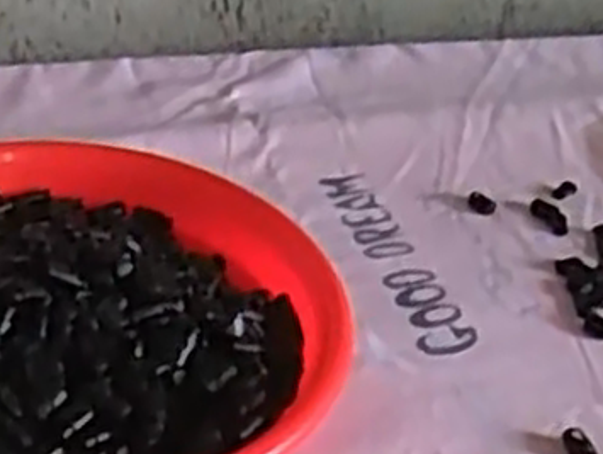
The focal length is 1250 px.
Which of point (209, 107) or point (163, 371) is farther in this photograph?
point (209, 107)

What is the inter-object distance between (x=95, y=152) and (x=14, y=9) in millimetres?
355

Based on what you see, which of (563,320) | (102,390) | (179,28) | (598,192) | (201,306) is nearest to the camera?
(102,390)

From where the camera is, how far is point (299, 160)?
2.306 feet

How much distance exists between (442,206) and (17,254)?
25.2 centimetres

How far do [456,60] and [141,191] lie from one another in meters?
0.291

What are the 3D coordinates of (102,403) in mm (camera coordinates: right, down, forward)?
(-79, 71, 492)

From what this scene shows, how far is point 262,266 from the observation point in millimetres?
601

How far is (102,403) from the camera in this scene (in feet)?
1.613

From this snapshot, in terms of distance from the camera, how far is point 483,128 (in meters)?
0.760

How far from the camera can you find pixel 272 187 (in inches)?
27.00

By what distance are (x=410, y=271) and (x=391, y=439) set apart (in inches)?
4.97

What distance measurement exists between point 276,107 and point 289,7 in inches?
12.24

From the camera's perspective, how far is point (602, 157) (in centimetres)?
75.3

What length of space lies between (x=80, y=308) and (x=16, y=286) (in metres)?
0.030

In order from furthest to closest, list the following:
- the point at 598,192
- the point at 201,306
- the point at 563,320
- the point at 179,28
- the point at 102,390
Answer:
the point at 179,28
the point at 598,192
the point at 563,320
the point at 201,306
the point at 102,390

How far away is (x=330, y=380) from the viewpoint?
0.525m

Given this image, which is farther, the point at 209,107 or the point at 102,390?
the point at 209,107

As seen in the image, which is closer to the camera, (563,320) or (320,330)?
(320,330)

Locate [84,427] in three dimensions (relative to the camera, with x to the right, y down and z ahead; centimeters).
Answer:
(-8.6, 7.9, 48.4)

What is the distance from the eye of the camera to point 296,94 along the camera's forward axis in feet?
2.538

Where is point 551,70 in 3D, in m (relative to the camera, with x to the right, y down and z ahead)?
(0.166, -0.104, 0.849)

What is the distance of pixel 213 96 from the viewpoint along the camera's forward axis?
761 millimetres
